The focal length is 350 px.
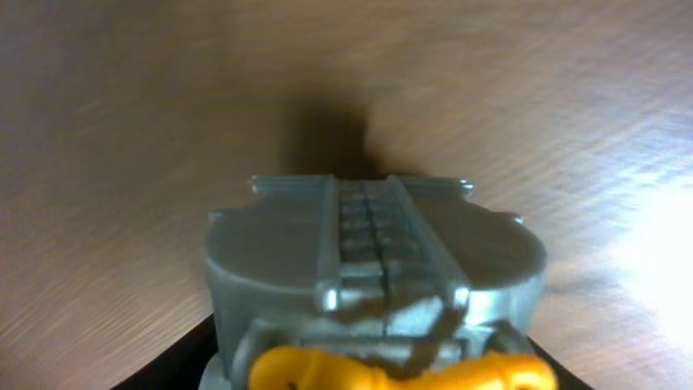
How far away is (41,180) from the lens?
13.4 cm

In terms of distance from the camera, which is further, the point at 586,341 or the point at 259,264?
the point at 586,341

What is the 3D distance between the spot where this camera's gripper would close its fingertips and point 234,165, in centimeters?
6.0

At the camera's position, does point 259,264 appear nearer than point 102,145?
Yes

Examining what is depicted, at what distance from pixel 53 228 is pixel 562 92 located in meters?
0.185

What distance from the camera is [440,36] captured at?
0.090 meters

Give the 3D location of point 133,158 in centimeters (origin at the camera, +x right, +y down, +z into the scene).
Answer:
(-7.3, -1.2, 12.2)

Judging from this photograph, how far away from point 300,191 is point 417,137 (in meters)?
0.037

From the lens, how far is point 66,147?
126 mm

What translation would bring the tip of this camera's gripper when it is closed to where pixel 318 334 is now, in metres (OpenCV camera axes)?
(-0.004, -0.013, -0.039)

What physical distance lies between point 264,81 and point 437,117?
5.1 cm

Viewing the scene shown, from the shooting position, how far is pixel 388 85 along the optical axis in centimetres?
9.6

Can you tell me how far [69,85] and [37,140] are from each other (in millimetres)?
29

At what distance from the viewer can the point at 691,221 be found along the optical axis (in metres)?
0.091

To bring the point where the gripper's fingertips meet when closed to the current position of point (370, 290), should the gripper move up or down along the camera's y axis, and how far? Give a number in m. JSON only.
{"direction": "up", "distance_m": 0.019}

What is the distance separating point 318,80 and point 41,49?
0.095 metres

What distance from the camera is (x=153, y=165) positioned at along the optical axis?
121 millimetres

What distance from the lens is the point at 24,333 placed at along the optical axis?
16.9 centimetres

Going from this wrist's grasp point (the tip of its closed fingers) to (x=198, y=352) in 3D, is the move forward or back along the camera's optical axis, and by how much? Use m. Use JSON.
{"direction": "back", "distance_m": 0.024}

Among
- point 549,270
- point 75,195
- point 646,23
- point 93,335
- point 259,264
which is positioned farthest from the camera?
point 93,335

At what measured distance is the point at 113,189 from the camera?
128 mm

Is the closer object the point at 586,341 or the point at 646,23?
the point at 646,23

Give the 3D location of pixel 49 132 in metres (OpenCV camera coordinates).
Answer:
(-0.106, -0.022, 0.126)

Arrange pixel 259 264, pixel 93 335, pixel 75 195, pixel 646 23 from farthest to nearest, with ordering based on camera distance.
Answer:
1. pixel 93 335
2. pixel 75 195
3. pixel 646 23
4. pixel 259 264

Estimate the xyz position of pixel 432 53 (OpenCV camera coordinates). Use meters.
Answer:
(0.023, -0.037, 0.092)

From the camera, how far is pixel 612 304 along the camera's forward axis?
0.103 m
